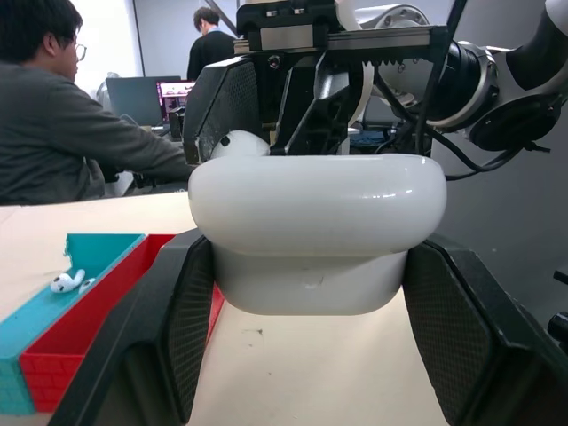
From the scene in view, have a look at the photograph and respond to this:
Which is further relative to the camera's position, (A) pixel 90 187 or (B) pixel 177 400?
(A) pixel 90 187

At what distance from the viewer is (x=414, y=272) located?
0.088 meters

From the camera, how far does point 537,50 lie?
9.66 inches

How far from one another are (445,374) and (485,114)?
0.265 m

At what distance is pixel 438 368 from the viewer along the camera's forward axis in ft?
0.238

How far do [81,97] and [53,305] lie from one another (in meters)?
0.738

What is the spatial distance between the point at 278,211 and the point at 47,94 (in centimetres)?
98.4

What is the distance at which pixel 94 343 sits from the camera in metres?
0.060

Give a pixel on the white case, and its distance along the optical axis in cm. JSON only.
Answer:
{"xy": [318, 233], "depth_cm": 7.1}

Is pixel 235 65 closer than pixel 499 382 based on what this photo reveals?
No

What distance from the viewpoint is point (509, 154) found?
0.294 m

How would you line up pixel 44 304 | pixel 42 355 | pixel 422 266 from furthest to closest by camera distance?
pixel 44 304 → pixel 42 355 → pixel 422 266

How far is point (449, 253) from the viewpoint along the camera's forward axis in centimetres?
7.5

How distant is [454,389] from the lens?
0.219 feet

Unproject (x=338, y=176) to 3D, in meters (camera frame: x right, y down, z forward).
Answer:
(0.011, -0.008, 0.070)

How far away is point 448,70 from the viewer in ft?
0.814

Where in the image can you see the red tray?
(98, 319)

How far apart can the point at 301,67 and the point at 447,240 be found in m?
0.087

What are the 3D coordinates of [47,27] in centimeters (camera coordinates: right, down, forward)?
(-58.5, -46.6, 86.1)
